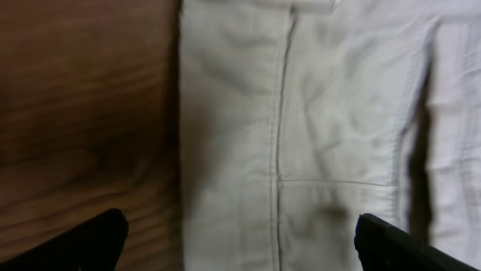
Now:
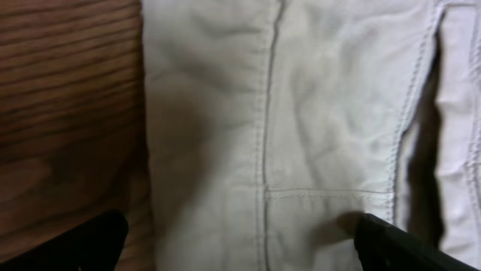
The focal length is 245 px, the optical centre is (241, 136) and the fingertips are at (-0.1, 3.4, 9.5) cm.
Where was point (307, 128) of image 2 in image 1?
[315, 125]
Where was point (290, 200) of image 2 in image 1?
[300, 189]
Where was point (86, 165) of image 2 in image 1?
[125, 156]
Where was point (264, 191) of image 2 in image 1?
[277, 180]
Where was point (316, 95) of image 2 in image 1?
[323, 97]
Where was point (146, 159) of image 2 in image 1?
[174, 152]
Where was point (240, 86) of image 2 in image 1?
[257, 88]
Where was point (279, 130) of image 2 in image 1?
[290, 127]
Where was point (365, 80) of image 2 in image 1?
[366, 84]
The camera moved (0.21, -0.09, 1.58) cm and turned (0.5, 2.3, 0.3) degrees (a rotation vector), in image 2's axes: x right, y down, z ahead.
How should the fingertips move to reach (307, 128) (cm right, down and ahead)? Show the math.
Match in image 1: (315, 125)
Lens distortion: small
With the camera's turn undone = (315, 125) rotated by (-0.5, -2.3, -0.3) degrees = (304, 127)
Parallax in x = 304 − 307 = -3 px, too small to triangulate
Depth by eye ≈ 10.0 cm
Right of the camera = (x − centre x) × depth / focal length = (307 − 241) × 10.0 / 245 = 2.7 cm
Down from the camera = (y − centre y) × depth / focal length = (128 − 136) × 10.0 / 245 = -0.3 cm
Offset = (right, down, depth) − fingertips = (2.7, -0.3, 10.0) − (-0.1, 3.4, 9.5) = (2.8, -3.7, 0.5) cm
Between the fingers? no
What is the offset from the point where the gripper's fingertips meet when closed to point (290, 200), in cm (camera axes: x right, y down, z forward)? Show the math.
Match in image 1: (300, 189)
Lens distortion: small
With the camera's turn undone = (300, 189) rotated by (-0.5, -2.3, -0.3) degrees = (290, 190)
Parallax in y = 190 − 200 = -10 px
Pixels from centre = 190 − 136 = 54 px
Depth = (focal length × move down − pixels from centre × move ahead) / parallax = (245 × (-0.09) − 54 × 1.58) / (-10) = (-22.05 − 85.32) / (-10) = -107.37 / (-10) = 10.7 cm
Right of the camera = (x − centre x) × depth / focal length = (290 − 241) × 10.7 / 245 = 2.1 cm
Down from the camera = (y − centre y) × depth / focal length = (200 − 136) × 10.7 / 245 = 2.8 cm
Offset = (right, down, depth) − fingertips = (2.1, 2.8, 10.7) − (-0.1, 3.4, 9.5) = (2.2, -0.6, 1.2) cm
Between the fingers? maybe
